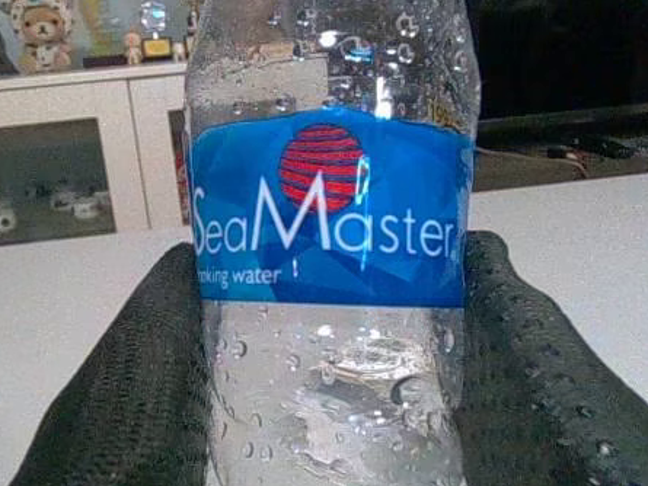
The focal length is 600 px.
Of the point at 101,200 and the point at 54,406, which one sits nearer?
the point at 54,406

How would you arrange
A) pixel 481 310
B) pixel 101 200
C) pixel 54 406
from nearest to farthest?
1. pixel 54 406
2. pixel 481 310
3. pixel 101 200

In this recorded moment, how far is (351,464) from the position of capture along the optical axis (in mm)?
85

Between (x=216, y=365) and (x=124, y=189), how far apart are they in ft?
3.379

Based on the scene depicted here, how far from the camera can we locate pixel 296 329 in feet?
0.267

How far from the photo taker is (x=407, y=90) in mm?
83

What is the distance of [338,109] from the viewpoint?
0.081m

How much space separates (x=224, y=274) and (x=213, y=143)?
1.9 centimetres

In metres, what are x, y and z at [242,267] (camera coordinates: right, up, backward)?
(-0.012, -0.003, -0.083)

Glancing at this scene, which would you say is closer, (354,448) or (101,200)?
(354,448)

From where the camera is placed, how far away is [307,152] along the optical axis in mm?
79

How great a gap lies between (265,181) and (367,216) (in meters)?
0.015

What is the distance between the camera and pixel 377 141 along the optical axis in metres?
0.080

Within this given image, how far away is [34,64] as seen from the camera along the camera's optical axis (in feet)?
3.802

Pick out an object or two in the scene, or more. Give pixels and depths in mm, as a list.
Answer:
- blue label (328, 207): 78 mm

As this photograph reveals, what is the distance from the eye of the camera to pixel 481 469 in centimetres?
8.4

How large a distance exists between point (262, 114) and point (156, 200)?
1.035 metres

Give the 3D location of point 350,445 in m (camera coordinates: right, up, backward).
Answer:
(0.003, -0.029, -0.085)
